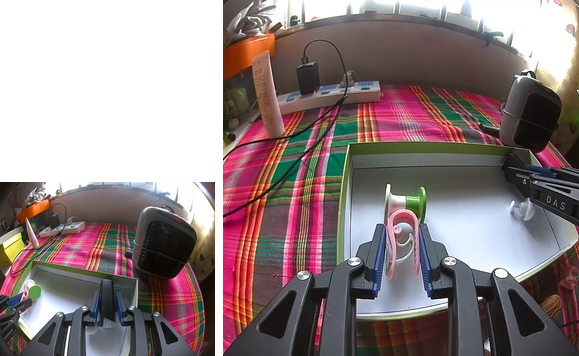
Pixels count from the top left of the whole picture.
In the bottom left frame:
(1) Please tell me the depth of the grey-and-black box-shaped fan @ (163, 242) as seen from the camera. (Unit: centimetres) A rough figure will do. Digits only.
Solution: 10
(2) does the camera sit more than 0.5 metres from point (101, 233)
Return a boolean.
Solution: false
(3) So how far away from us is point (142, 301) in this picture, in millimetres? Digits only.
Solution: 130
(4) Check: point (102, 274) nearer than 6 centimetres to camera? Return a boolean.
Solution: false
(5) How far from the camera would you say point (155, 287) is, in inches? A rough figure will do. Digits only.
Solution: 6
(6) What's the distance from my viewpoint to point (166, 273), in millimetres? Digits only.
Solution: 134
